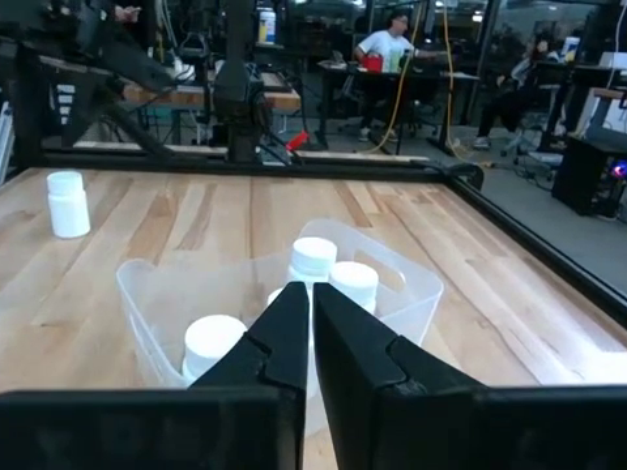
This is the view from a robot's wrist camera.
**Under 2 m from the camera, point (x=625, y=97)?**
no

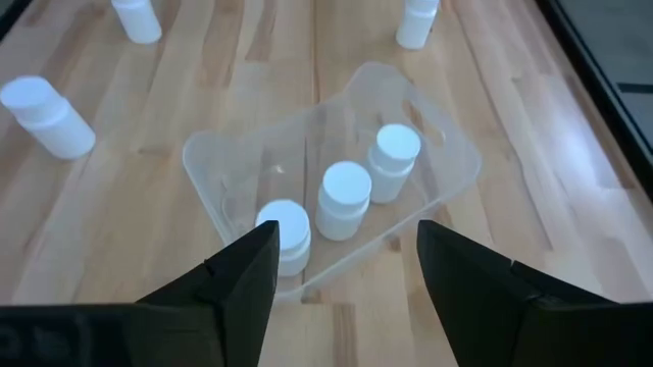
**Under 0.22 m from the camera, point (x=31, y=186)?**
no

